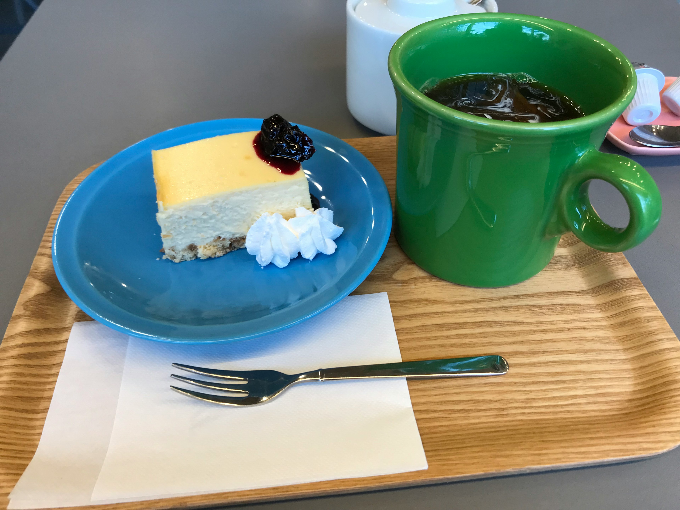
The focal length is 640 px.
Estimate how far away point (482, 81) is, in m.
0.295
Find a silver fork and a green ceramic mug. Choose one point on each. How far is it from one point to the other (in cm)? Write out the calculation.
Silver fork: at (279, 382), depth ~ 25.4 cm
Green ceramic mug: at (502, 162), depth ~ 24.3 cm
Difference across the image ~ 12.1 cm
Depth difference = 25.4 - 24.3 = 1.1 cm
Distance = sqrt(difference across the image**2 + depth difference**2) = sqrt(12.1**2 + 1.1**2) = 12.1 cm
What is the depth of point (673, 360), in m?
0.259
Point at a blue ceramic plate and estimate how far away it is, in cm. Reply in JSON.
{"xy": [221, 284], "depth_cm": 29.7}
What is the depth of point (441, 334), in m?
0.275
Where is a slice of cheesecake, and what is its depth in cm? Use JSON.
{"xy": [221, 194], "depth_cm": 30.9}
